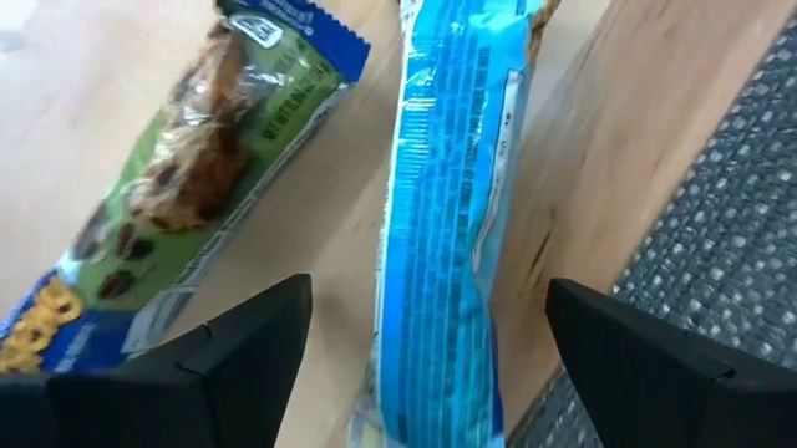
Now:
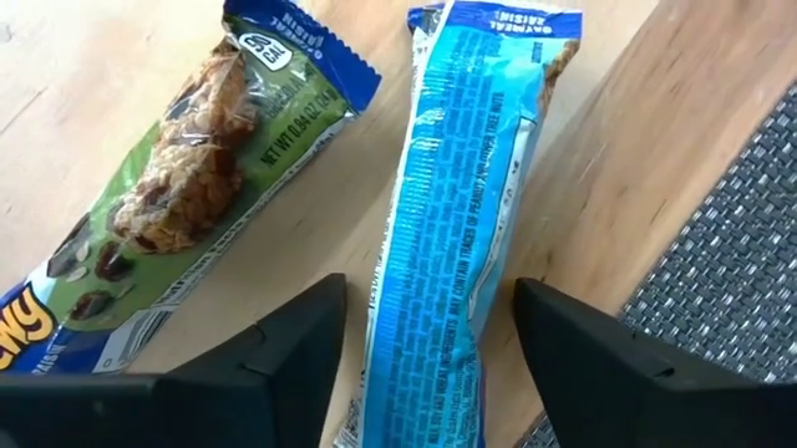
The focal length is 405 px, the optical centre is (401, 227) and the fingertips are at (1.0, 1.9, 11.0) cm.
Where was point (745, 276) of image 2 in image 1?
[756, 217]
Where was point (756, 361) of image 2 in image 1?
[774, 302]
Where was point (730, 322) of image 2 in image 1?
[743, 264]
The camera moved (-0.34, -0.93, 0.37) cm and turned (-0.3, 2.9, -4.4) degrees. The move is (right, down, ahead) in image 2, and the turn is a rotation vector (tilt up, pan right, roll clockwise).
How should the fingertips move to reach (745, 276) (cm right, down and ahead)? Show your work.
In image 1: (756, 217)
Lens distortion: small
With the camera's turn undone = (756, 217) rotated by (0.3, -2.9, 4.4) degrees = (721, 241)
Shift in y = 241 - 276 = -35 px
Pixels from centre = 241 - 227 = 14 px
Depth = (focal length * move down - pixels from centre * move ahead) / shift = (405 * (-0.93) - 14 * 0.37) / (-35) = (-376.65 - 5.18) / (-35) = -381.83 / (-35) = 10.9 cm
Right of the camera = (x - centre x) * depth / focal length = (745 - 401) * 10.9 / 405 = 9.3 cm
Down from the camera = (y - centre y) * depth / focal length = (276 - 227) * 10.9 / 405 = 1.3 cm
Offset = (right, down, depth) - fingertips = (9.3, 1.3, 10.9) - (1.0, 1.9, 11.0) = (8.3, -0.6, -0.1) cm
Is that point where the fingertips would close? no
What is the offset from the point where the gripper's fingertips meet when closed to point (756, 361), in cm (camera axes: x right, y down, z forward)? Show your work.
In image 1: (774, 302)
Lens distortion: small
With the camera's turn undone = (774, 302) rotated by (0.3, -2.9, 4.4) degrees = (731, 323)
Shift in y = 323 - 361 = -38 px
Pixels from centre = 323 - 227 = 96 px
Depth = (focal length * move down - pixels from centre * move ahead) / shift = (405 * (-0.93) - 96 * 0.37) / (-38) = (-376.65 - 35.52) / (-38) = -412.17 / (-38) = 10.8 cm
Right of the camera = (x - centre x) * depth / focal length = (756 - 401) * 10.8 / 405 = 9.5 cm
Down from the camera = (y - centre y) * depth / focal length = (361 - 227) * 10.8 / 405 = 3.6 cm
Offset = (right, down, depth) - fingertips = (9.5, 3.6, 10.8) - (1.0, 1.9, 11.0) = (8.5, 1.7, -0.2) cm
Is that point where the fingertips would close? no
